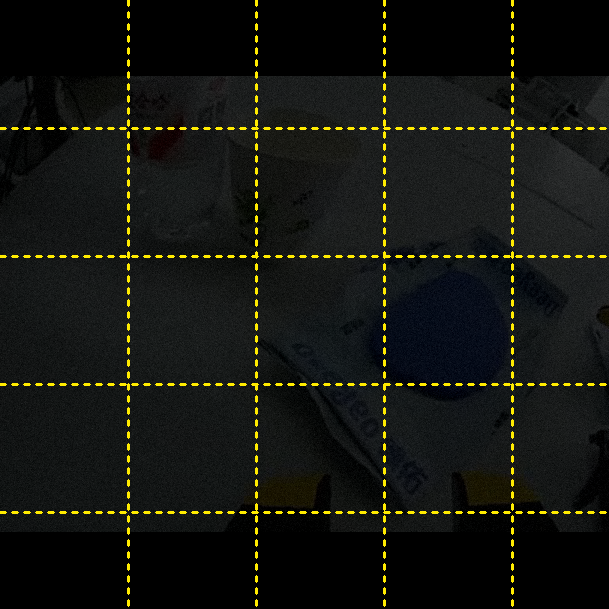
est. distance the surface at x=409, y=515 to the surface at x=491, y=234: 8.6 inches.
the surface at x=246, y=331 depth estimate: 7.1 inches.
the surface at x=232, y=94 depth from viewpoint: 15.2 inches.
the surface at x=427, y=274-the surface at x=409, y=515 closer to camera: The surface at x=409, y=515.
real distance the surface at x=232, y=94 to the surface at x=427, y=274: 14.6 inches.
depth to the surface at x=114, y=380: 6.0 inches.
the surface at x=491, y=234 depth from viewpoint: 9.2 inches.
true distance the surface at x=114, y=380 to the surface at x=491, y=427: 8.0 inches.
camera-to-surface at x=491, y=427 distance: 5.8 inches.
